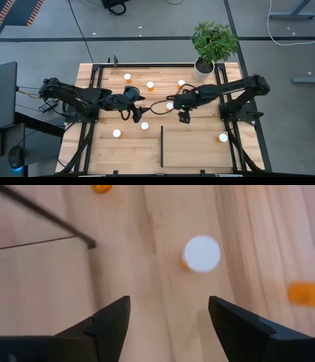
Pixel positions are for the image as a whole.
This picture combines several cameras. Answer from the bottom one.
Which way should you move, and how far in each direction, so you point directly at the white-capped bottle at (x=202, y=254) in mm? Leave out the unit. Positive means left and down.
[-45, -11]

